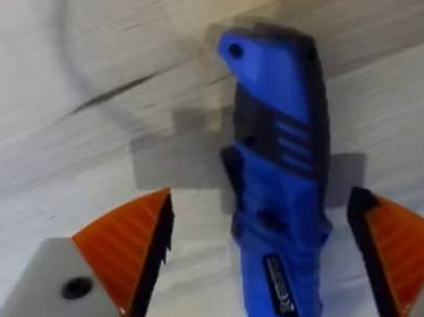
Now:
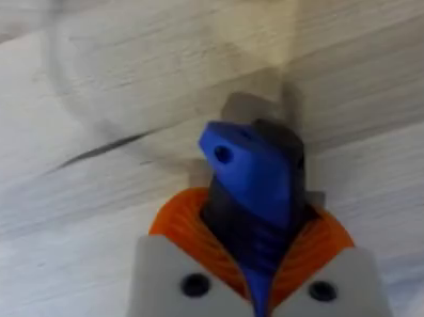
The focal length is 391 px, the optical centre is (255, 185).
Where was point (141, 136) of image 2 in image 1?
[149, 77]
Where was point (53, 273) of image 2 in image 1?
[65, 225]
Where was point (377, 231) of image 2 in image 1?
[367, 160]
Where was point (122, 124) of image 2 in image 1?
[129, 67]
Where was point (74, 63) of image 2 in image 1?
[83, 8]
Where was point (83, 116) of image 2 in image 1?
[92, 61]
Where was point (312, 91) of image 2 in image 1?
[303, 26]
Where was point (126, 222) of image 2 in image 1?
[135, 167]
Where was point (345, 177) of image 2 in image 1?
[336, 109]
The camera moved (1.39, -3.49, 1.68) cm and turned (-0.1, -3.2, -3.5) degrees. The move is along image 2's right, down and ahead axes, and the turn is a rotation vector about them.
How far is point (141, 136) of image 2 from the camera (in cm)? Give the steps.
In image 1: (149, 77)
Lens distortion: small
Without the rotation = (149, 77) rotated by (0.1, 3.2, 3.5) degrees = (179, 72)
Parallax in y = 72 − 136 = -64 px
Pixels from centre = 72 − 185 = -113 px
Depth = (focal length × move down − pixels from centre × move ahead) ÷ parallax = (391 × (-3.49) − (-113) × 1.68) ÷ (-64) = (-1364.59 − (-189.84)) ÷ (-64) = -1174.75 ÷ (-64) = 18.4 cm
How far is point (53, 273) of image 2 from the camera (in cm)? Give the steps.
In image 1: (65, 225)
Lens distortion: small
Without the rotation = (65, 225) rotated by (0.1, 3.2, 3.5) degrees = (89, 213)
Parallax in y = 213 − 273 = -60 px
Pixels from centre = 213 − 185 = 28 px
Depth = (focal length × move down − pixels from centre × move ahead) ÷ parallax = (391 × (-3.49) − 28 × 1.68) ÷ (-60) = (-1364.59 − 47.04) ÷ (-60) = -1411.63 ÷ (-60) = 23.5 cm
